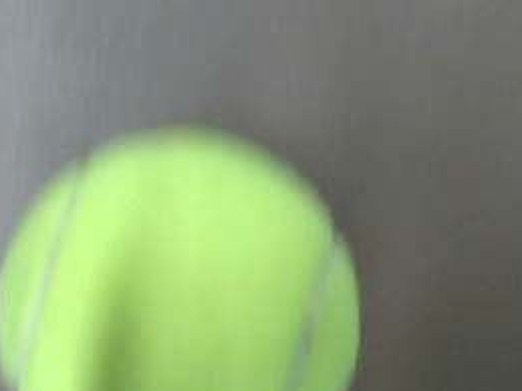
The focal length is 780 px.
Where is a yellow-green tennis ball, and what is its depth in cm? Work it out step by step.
Location: (178, 301)
Edges: (3, 266), (353, 362)
Size in the image = √((353 − 3)² + (362 − 266)²) = 363 px
Actual size ≈ 6.4 cm
Distance from the camera = focal length × actual size / size in the image = 780 × 6.4 / 363 = 13.8 cm
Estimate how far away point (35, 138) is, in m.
0.172
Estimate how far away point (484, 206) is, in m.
0.172
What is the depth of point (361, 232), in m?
0.173
